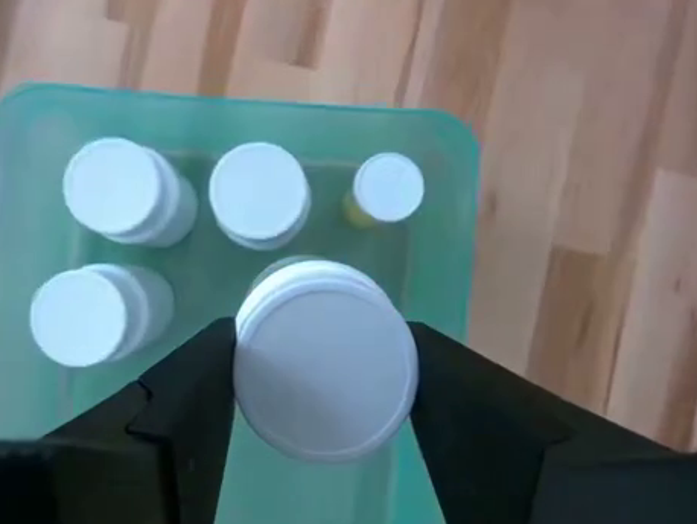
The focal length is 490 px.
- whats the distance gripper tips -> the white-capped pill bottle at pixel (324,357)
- I'd put it at 0.016 m.
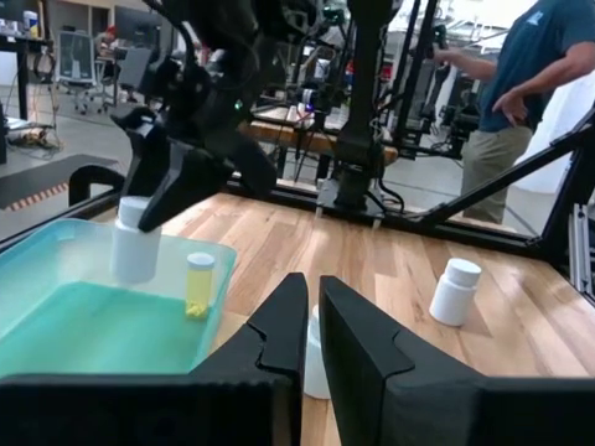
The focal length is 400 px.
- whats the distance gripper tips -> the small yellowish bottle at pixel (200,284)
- I'd put it at 0.291 m.
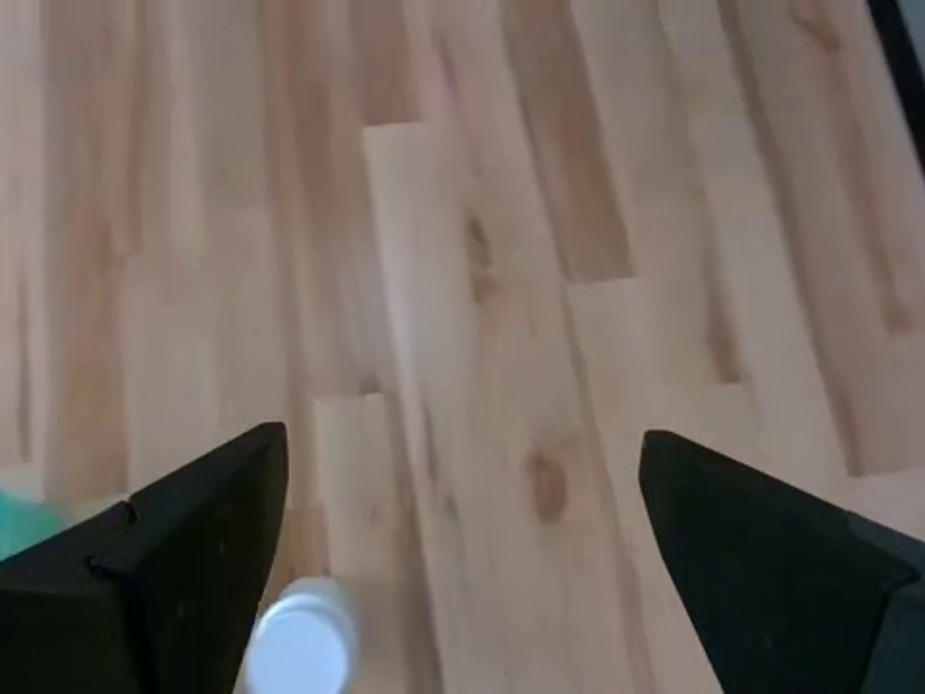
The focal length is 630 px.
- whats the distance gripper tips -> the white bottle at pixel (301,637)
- I'd put it at 0.148 m.
